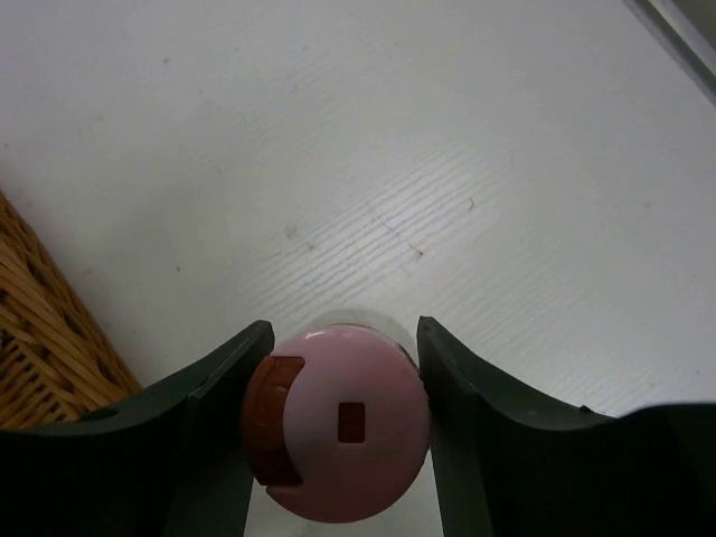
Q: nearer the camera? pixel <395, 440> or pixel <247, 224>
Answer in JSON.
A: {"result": "pixel <395, 440>"}
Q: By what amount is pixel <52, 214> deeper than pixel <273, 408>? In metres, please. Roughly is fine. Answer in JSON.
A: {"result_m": 0.13}
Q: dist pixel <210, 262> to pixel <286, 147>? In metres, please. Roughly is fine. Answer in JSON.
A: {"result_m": 0.07}
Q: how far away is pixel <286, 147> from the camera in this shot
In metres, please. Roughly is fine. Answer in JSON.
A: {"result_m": 0.23}
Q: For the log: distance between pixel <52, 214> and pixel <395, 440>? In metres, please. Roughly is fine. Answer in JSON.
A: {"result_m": 0.22}
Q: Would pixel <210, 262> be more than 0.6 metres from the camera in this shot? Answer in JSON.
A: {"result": false}
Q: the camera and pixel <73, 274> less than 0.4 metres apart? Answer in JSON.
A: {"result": true}
